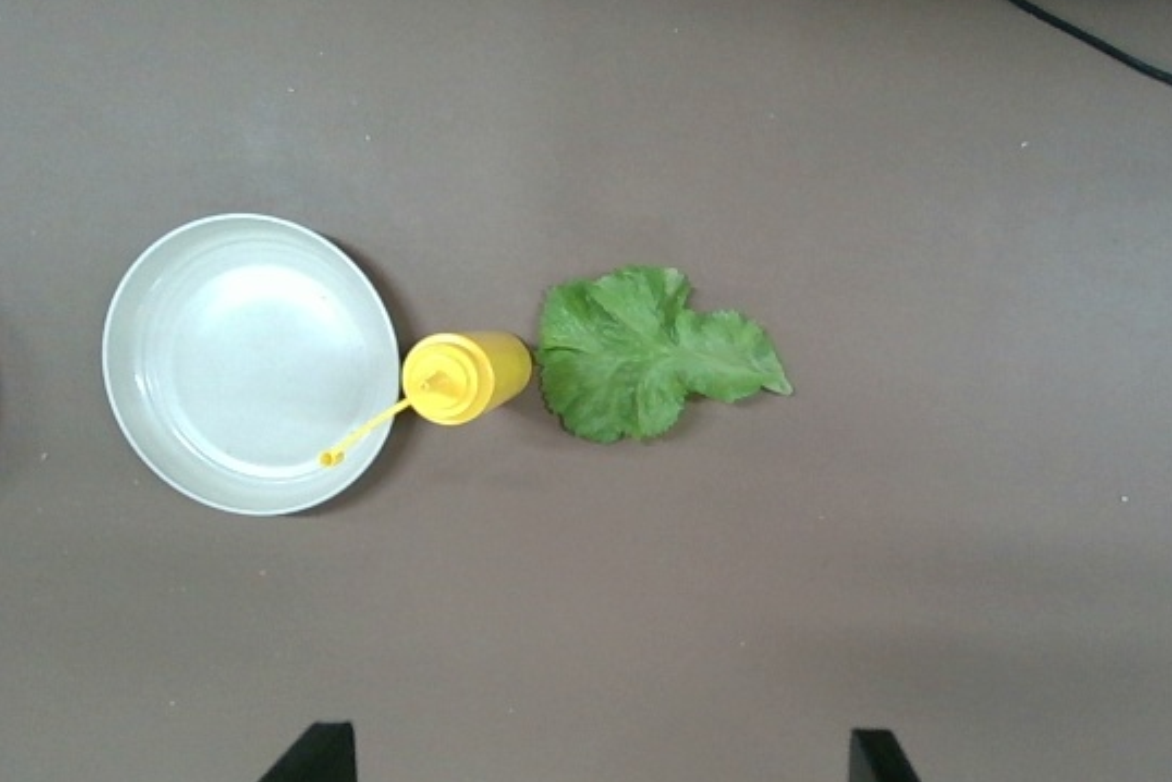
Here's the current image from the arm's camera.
the lettuce leaf width estimate ... 14.2 cm
lens-to-lettuce leaf distance ... 56.1 cm
